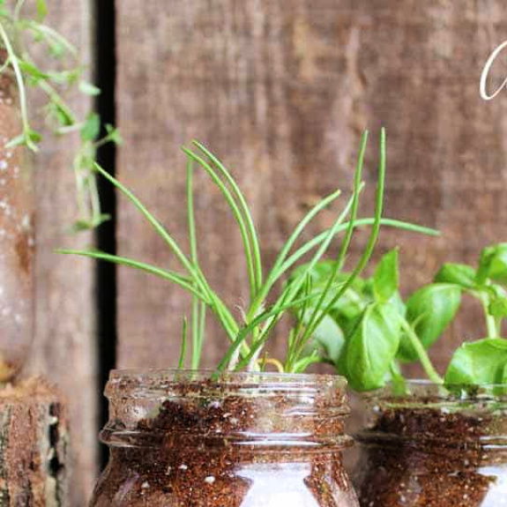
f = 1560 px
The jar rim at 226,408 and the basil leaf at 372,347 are 6.0 cm apart.
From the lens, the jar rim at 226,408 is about 43.6 cm away.
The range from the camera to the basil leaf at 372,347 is 47.4 cm.
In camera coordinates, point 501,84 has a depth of 56.8 cm.
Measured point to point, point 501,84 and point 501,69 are 0.5 cm apart.
